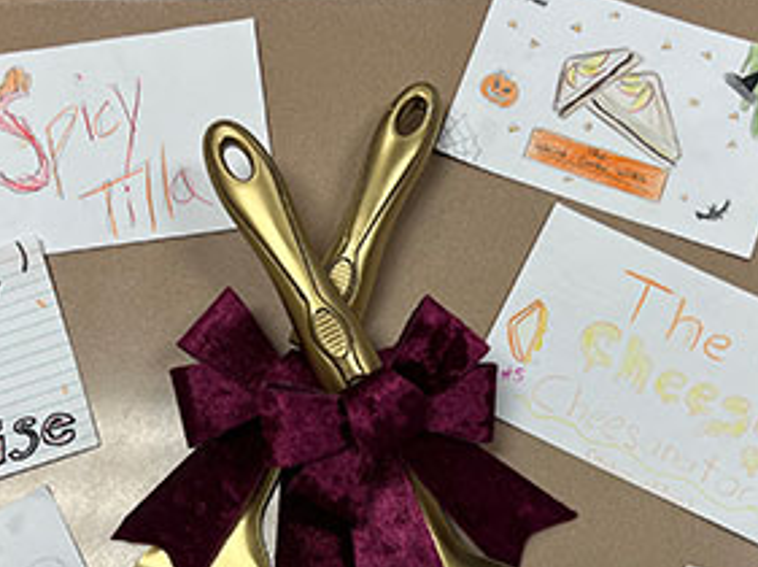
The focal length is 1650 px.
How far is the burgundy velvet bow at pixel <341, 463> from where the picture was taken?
Approximately 67.9 centimeters.
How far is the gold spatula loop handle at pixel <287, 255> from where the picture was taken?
Approximately 68.4 centimeters.
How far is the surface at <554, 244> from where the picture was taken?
Approximately 72.0 centimeters.
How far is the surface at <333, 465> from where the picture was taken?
Approximately 68.0 centimeters.
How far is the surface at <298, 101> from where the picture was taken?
Approximately 72.5 centimeters.
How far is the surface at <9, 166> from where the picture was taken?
Approximately 72.2 centimeters.
